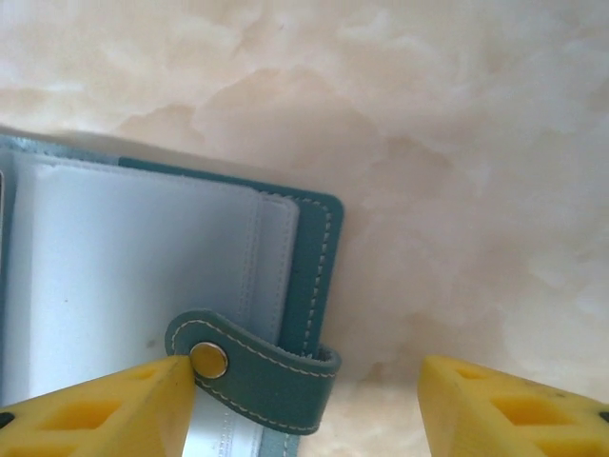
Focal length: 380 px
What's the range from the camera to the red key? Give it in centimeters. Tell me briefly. I don't see any red key in this image.
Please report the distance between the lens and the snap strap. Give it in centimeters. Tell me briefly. 9.0 centimeters from the camera.
